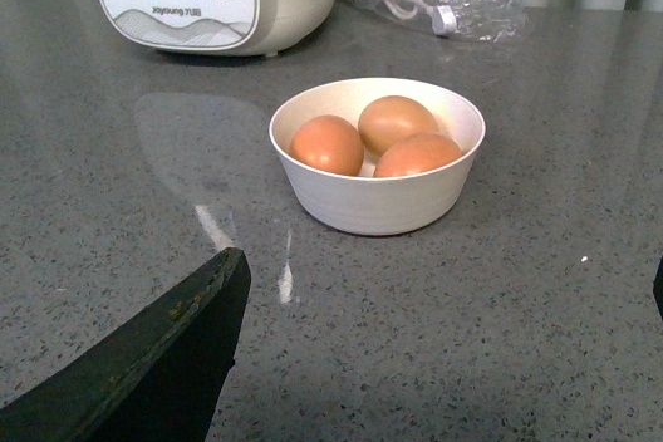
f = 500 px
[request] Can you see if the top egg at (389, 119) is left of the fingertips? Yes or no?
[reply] Yes
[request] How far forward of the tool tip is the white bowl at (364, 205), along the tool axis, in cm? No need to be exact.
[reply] 12cm
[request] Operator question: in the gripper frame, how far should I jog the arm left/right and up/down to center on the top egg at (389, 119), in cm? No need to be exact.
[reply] Left by 2cm, down by 6cm
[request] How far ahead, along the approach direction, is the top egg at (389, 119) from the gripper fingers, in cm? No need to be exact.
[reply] 19cm
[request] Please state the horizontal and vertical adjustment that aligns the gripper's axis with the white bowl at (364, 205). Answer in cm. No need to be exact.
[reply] Left by 3cm, down by 7cm
